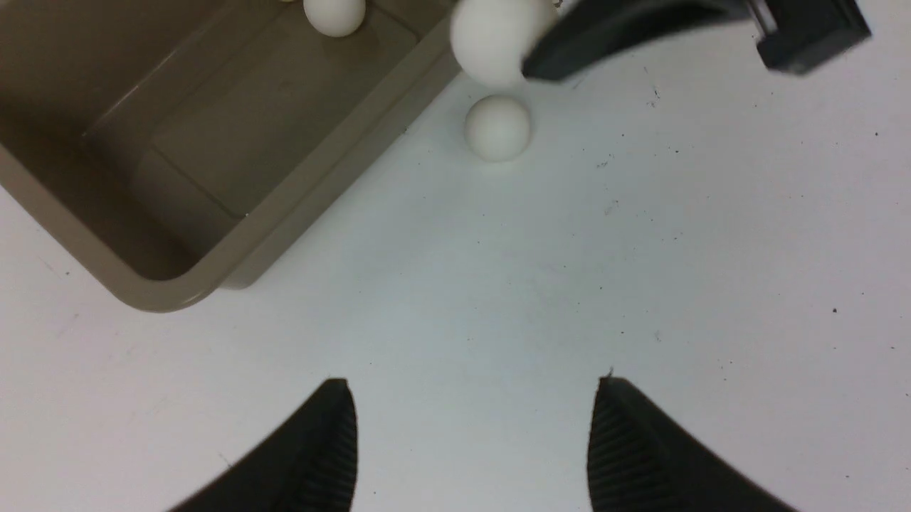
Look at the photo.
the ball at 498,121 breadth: 4 cm.
